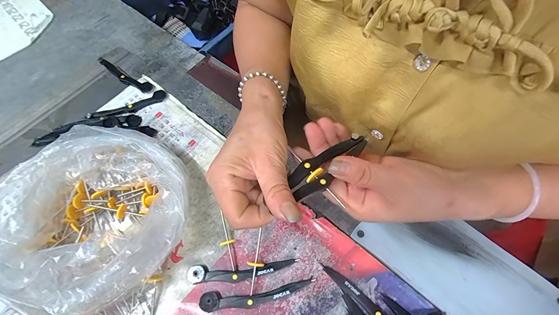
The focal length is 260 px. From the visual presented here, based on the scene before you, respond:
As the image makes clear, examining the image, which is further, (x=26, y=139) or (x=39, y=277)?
(x=26, y=139)

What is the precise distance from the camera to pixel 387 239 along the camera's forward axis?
0.925 ft

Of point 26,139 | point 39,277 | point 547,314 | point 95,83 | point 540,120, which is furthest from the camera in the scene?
point 95,83

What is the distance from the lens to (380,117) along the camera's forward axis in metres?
0.248

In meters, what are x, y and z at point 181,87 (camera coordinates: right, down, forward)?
(-0.146, -0.103, 0.384)

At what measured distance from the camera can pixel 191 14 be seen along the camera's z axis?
2.060 ft

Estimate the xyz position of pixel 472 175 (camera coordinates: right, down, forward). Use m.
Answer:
(0.174, 0.016, 0.234)

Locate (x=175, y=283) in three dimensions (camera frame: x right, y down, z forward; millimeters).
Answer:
(-110, 134, 276)

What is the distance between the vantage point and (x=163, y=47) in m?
0.420

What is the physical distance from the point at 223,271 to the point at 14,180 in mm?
222

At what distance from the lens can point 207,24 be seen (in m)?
0.638

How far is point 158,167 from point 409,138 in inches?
10.02

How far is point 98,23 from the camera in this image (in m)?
0.443

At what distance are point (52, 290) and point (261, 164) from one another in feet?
0.668

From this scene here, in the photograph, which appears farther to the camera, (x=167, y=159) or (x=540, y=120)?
(x=167, y=159)

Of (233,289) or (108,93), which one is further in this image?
(108,93)

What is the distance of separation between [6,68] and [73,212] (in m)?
0.294

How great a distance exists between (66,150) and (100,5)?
335 millimetres

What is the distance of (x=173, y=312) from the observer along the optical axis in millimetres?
265

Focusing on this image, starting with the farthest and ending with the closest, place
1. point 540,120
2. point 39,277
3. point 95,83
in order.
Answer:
point 95,83 → point 39,277 → point 540,120

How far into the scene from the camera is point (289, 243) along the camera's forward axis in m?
0.290

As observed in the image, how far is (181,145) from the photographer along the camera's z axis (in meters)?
0.342

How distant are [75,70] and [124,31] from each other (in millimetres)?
100
